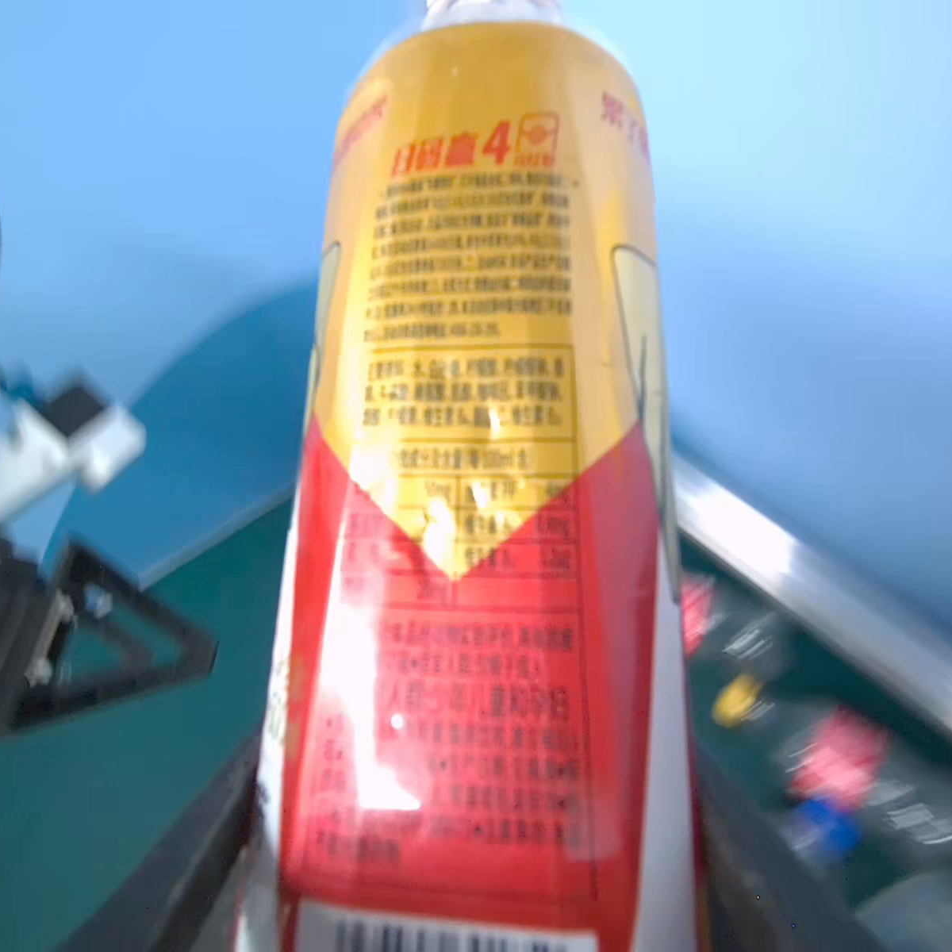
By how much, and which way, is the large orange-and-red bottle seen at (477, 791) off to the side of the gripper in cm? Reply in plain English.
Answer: Taken left-right from the claw, the large orange-and-red bottle seen at (477, 791) is located 0.3 centimeters right.
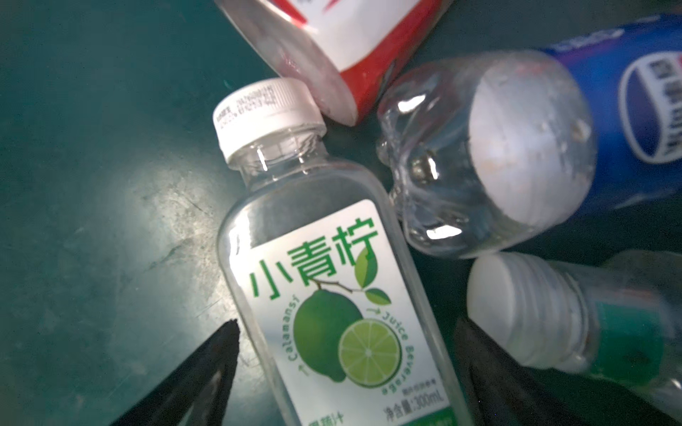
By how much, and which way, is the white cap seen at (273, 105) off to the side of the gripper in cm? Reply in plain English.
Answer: Taken left-right from the claw, the white cap seen at (273, 105) is located 2.1 centimeters left.
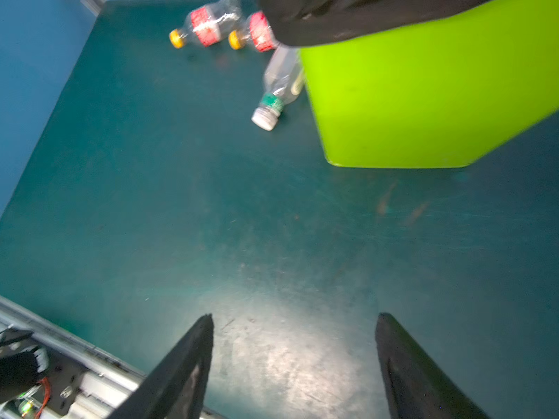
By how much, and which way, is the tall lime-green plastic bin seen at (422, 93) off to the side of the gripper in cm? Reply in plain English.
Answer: Taken left-right from the claw, the tall lime-green plastic bin seen at (422, 93) is located 11.7 centimeters right.
